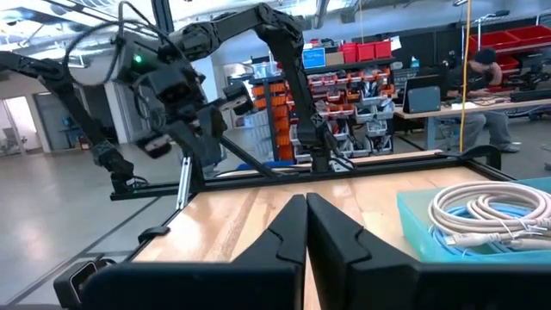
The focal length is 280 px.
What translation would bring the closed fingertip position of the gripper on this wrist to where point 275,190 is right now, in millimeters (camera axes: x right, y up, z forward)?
(-12, -71, 630)

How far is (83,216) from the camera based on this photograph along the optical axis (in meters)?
3.017

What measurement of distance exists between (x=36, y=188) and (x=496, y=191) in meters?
5.594

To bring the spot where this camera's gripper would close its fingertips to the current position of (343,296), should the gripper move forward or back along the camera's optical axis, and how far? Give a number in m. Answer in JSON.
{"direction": "back", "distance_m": 0.047}

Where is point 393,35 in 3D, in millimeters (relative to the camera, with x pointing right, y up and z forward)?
(1996, 2059, 4693)

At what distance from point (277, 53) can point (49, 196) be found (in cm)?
458.7

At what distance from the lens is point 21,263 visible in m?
2.213

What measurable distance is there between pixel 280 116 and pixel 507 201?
8.125 ft

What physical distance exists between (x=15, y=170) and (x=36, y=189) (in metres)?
0.924

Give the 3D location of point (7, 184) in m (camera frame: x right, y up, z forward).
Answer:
(-4.393, -0.453, 4.498)

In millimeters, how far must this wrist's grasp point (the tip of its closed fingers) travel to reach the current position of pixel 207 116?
315

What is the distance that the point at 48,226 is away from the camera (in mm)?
2878

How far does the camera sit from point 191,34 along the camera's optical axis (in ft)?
1.495

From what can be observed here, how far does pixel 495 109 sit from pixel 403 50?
9.728 ft

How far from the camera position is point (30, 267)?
84.07 inches

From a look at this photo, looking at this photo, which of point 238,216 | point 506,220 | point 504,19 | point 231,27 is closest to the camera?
point 506,220

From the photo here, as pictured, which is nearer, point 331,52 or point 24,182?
point 331,52

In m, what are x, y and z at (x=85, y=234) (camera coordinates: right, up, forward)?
(-1.769, -0.720, 2.553)

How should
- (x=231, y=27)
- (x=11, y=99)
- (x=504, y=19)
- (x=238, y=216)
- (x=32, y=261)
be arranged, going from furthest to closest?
(x=11, y=99) > (x=504, y=19) > (x=32, y=261) > (x=238, y=216) > (x=231, y=27)

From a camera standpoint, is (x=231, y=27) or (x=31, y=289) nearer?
(x=231, y=27)

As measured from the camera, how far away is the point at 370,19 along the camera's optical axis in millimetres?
4715

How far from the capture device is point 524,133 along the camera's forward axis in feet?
12.003

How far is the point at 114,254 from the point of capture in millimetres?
2148

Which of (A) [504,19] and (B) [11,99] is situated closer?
(A) [504,19]

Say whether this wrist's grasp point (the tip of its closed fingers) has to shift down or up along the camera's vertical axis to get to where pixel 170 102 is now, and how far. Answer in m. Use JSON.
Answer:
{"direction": "up", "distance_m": 0.095}

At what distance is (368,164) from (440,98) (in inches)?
68.10

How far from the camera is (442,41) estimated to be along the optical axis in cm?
447.6
